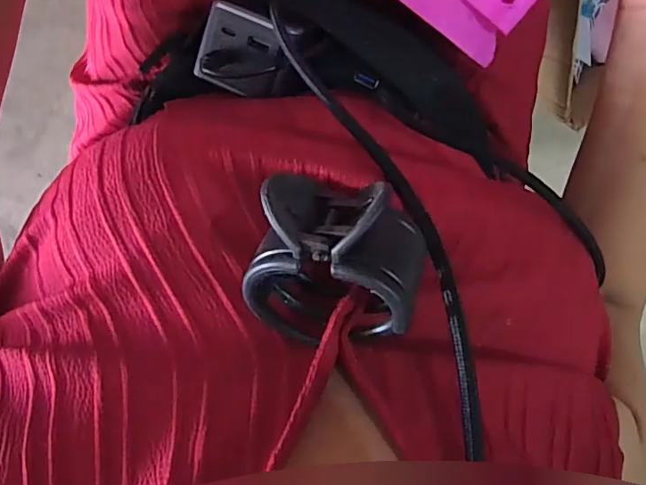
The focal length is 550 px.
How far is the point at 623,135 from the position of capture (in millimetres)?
325

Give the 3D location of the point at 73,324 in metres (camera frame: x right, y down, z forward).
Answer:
(-0.082, 0.028, 0.167)

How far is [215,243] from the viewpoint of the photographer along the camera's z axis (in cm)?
17.5

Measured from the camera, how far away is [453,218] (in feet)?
0.662

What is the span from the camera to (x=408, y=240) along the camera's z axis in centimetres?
16.0

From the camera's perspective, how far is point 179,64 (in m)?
0.293

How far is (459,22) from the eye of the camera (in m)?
0.302

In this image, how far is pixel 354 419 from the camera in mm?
161

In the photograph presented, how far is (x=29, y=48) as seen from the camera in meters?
0.688

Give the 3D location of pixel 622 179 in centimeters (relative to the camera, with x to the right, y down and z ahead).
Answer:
(20.0, -3.8, 32.8)

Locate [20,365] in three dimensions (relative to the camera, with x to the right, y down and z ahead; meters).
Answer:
(-0.095, 0.041, 0.152)

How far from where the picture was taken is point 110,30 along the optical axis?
0.317 meters
